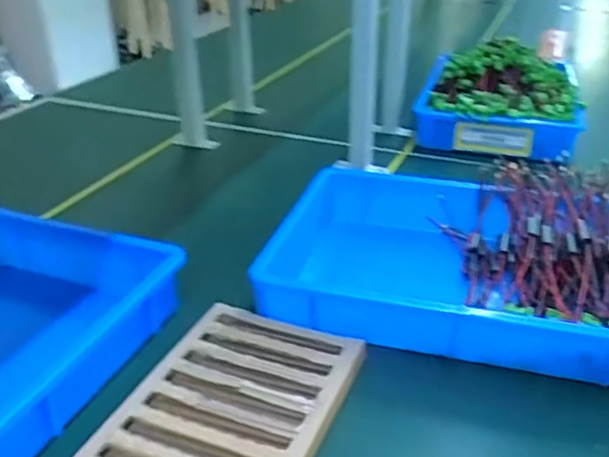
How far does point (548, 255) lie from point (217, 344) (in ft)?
1.29

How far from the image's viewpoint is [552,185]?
0.77 meters

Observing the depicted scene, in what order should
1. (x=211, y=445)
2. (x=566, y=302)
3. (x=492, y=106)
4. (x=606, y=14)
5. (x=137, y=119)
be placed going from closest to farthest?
(x=211, y=445), (x=566, y=302), (x=492, y=106), (x=137, y=119), (x=606, y=14)

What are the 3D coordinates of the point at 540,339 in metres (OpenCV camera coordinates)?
(0.221, 0.104, 0.552)

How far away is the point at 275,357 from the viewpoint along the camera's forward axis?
60.4cm

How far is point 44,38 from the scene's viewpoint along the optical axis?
2494mm

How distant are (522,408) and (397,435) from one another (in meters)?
0.12

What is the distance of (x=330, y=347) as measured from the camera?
61.5cm

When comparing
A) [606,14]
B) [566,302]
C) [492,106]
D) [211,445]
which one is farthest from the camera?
[606,14]

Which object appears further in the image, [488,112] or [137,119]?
[137,119]

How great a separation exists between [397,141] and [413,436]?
27.23 inches

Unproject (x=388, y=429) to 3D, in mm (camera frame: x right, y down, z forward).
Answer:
(81, 194, 574)

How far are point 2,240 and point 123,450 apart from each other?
14.82 inches

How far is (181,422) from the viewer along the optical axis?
0.53m

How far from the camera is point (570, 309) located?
0.62 m

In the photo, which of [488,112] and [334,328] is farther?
[488,112]

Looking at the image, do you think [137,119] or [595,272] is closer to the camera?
[595,272]

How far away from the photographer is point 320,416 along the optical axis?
1.750 ft

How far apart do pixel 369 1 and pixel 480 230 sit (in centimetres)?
36.4

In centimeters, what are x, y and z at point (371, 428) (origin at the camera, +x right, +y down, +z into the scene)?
(6.5, 19.3, 57.7)

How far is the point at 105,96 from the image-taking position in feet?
4.45

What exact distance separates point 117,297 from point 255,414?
0.26 metres

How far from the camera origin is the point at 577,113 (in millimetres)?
1015
